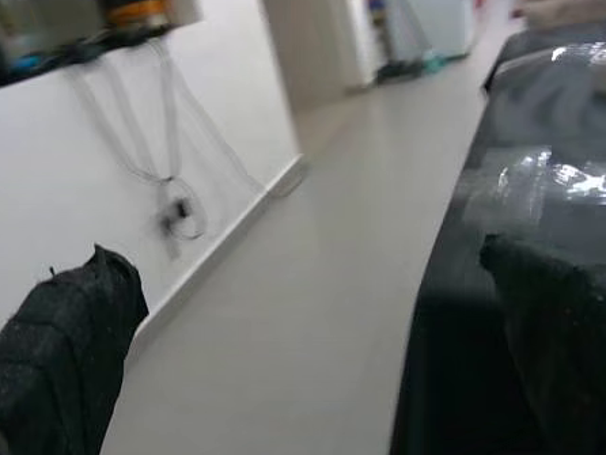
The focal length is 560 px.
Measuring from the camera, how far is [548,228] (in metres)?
0.381

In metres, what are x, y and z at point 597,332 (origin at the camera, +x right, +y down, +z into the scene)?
(0.039, 0.014, 0.074)

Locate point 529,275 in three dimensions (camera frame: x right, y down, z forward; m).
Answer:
(0.036, 0.008, 0.090)

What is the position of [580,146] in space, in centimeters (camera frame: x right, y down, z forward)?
(23.6, -6.9, 47.7)

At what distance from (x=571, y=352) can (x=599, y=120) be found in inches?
20.03

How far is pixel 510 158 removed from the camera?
0.492 m

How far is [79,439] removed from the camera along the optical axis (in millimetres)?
74

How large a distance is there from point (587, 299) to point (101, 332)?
7.0 centimetres

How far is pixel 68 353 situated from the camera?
0.072m

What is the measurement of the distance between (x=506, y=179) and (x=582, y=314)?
0.407m

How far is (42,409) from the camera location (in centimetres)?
6.5

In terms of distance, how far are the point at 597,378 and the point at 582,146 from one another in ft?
1.501

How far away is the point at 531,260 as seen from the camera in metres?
0.090

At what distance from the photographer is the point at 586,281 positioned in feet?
0.258

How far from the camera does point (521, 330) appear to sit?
93 mm

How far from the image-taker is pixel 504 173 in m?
0.471
